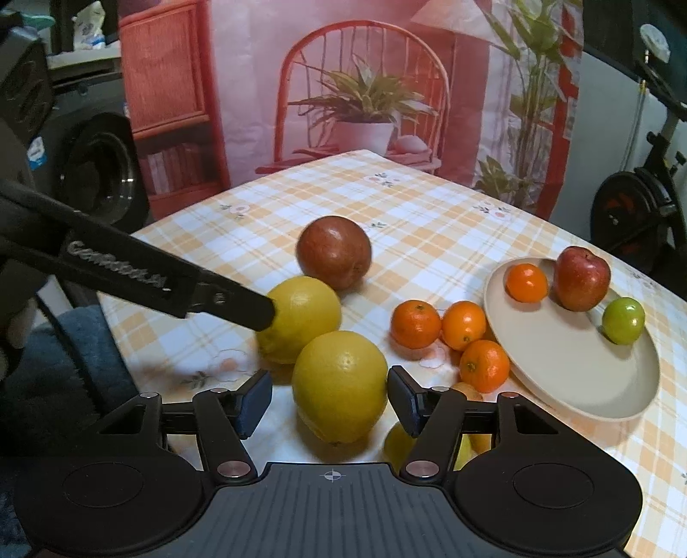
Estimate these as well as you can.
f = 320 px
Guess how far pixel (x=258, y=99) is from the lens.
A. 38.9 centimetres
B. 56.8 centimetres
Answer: B.
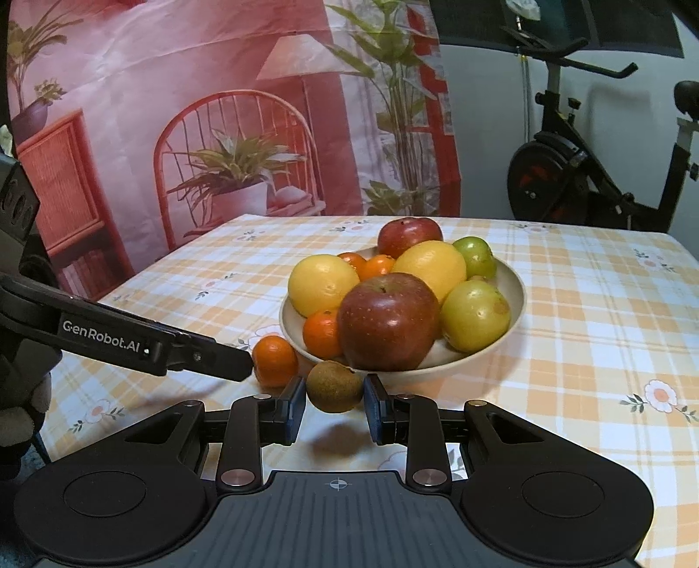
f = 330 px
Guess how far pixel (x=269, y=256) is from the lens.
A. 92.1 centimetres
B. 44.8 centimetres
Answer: B.
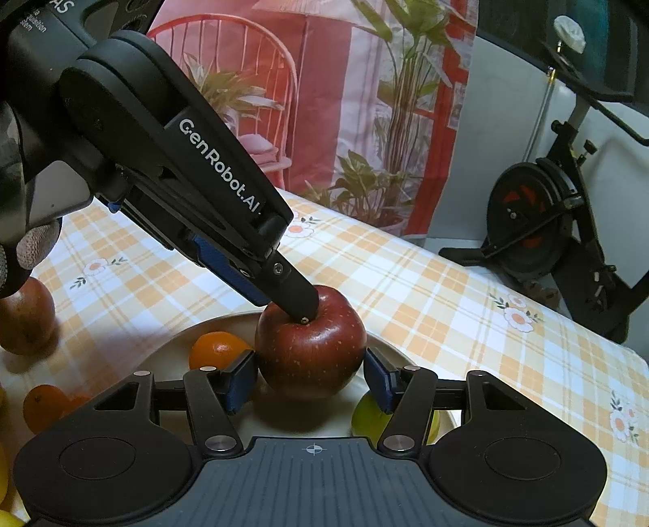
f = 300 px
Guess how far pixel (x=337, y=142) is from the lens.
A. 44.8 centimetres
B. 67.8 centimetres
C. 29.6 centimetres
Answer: B.
